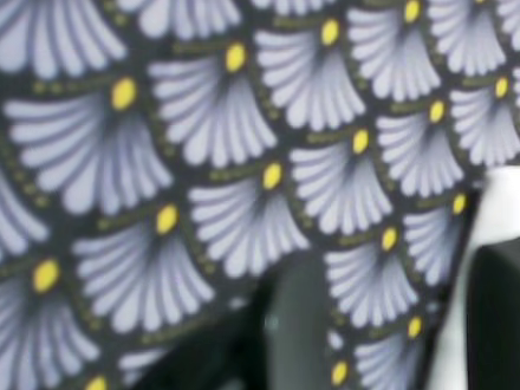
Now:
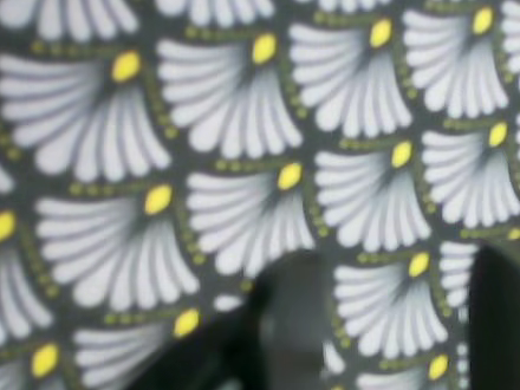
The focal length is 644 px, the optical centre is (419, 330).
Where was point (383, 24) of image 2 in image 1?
out of view
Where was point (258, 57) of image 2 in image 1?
out of view
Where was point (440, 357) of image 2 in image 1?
out of view
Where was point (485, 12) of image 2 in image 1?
out of view
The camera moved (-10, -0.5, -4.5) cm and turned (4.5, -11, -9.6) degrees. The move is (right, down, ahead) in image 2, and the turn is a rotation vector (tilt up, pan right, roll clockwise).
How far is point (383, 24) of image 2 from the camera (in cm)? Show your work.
Same point in image 1: out of view, so can't triangulate
Depth by eye ~ 14.6 cm
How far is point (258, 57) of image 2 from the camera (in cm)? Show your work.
Same point in image 1: out of view, so can't triangulate
Depth by eye ~ 13.6 cm
